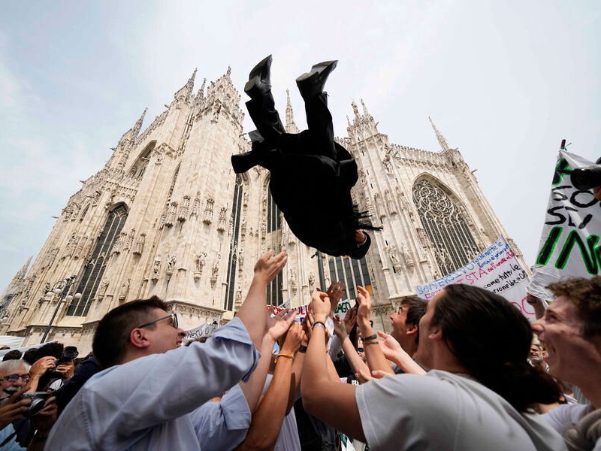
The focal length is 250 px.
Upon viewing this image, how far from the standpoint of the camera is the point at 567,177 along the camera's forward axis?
3.89 metres

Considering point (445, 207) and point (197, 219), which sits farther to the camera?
point (445, 207)

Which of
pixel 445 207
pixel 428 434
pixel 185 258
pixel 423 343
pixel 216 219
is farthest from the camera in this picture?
pixel 445 207

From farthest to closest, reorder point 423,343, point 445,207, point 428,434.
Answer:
1. point 445,207
2. point 423,343
3. point 428,434

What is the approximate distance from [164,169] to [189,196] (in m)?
7.82

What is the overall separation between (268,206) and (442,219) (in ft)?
47.9

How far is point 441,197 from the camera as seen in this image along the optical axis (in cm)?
2359

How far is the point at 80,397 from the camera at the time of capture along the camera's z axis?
3.11 feet

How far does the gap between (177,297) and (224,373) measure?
498 inches

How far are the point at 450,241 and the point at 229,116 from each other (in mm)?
20408

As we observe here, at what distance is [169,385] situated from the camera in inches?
38.0

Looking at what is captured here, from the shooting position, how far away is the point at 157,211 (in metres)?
18.8

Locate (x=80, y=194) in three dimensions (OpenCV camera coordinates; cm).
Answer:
(-2244, -318, 2467)

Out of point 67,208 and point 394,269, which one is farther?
point 67,208

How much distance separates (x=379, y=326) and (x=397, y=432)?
15419 millimetres

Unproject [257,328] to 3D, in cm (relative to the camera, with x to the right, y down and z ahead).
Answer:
(-23, 54, 132)

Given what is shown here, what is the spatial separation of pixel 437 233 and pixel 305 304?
44.8ft

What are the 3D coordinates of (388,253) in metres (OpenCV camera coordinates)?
(5.35, 1.72, 15.88)

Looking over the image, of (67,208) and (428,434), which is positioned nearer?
(428,434)

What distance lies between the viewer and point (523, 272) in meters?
6.33

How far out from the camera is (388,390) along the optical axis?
1003 mm

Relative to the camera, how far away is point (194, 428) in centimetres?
144

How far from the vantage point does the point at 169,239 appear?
47.1 feet
